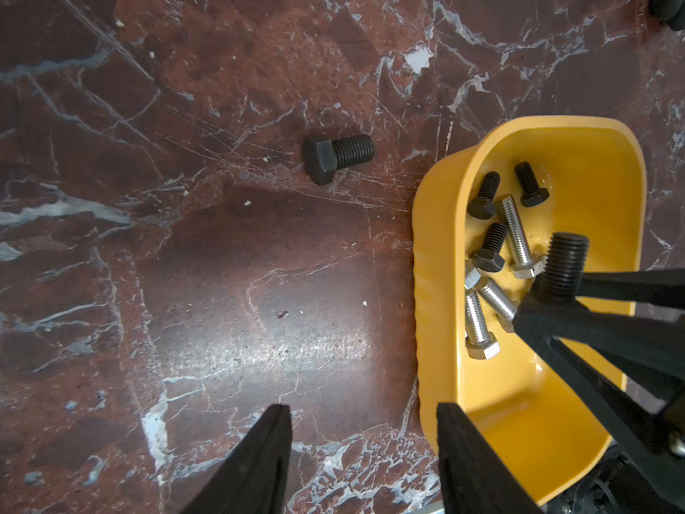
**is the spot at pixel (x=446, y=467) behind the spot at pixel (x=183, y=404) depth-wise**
No

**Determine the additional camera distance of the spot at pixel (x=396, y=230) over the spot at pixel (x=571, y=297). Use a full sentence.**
Taking the spot at pixel (x=571, y=297) as the reference, the spot at pixel (x=396, y=230) is farther away by 7.4 cm.

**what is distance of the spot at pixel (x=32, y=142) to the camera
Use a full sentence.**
Relative to the camera, the spot at pixel (x=32, y=142) sits at a depth of 13.9 cm.

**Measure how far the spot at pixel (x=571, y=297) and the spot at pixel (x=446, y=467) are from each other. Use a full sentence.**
The spot at pixel (x=446, y=467) lies at a distance from the spot at pixel (x=571, y=297) of about 9.6 cm.

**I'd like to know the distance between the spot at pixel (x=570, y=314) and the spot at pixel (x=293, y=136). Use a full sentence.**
The distance of the spot at pixel (x=570, y=314) from the spot at pixel (x=293, y=136) is about 16.3 cm.

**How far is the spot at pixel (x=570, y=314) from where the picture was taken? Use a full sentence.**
The spot at pixel (x=570, y=314) lies at roughly 11.4 cm from the camera.

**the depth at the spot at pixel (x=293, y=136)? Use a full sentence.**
The distance from the camera to the spot at pixel (x=293, y=136) is 17.1 cm.

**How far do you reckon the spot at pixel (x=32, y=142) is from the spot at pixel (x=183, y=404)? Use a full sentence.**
The vector from the spot at pixel (x=32, y=142) to the spot at pixel (x=183, y=404) has a length of 14.1 cm.

